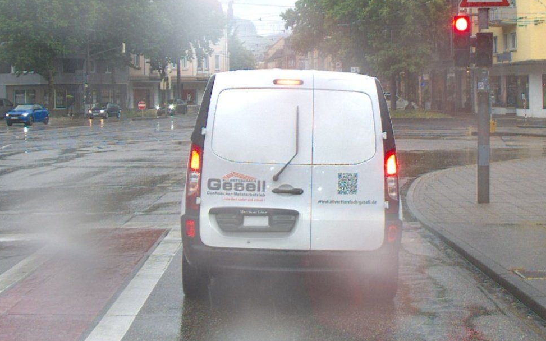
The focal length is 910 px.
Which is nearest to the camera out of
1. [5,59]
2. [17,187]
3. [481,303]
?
[481,303]

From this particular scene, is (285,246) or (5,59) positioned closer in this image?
(285,246)

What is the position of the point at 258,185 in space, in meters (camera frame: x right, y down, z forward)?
(-0.10, 0.11, 6.87)

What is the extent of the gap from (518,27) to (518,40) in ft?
0.53

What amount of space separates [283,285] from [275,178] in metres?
0.76

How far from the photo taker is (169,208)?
22.5 feet

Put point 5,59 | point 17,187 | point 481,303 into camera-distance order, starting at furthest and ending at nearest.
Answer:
1. point 5,59
2. point 17,187
3. point 481,303

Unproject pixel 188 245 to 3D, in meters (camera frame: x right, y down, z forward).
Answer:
(-0.63, 0.53, 6.85)

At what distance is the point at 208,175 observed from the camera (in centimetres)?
689

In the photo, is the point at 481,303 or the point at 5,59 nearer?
the point at 481,303

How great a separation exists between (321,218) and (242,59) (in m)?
1.30

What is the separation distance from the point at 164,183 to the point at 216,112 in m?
0.65

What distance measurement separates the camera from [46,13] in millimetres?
75907

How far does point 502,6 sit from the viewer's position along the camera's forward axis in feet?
47.8

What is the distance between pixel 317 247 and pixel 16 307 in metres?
2.34

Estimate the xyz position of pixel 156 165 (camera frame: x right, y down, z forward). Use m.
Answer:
(-0.87, -0.04, 6.84)

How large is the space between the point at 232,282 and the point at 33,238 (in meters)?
4.34

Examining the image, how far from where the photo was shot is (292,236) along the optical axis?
6.84 metres

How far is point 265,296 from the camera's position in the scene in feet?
22.3

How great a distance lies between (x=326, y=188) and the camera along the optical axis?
22.5 ft

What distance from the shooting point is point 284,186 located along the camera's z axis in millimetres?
6875

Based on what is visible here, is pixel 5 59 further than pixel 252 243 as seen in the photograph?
Yes

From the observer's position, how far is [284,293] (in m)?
6.81
